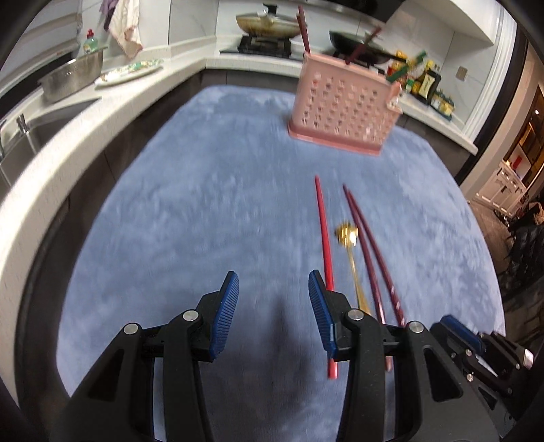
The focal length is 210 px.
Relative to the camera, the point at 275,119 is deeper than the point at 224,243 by 0.167 m.
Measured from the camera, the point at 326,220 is 0.239 m away.
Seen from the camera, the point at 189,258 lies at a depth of 0.186 m.
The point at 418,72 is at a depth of 0.784 m.
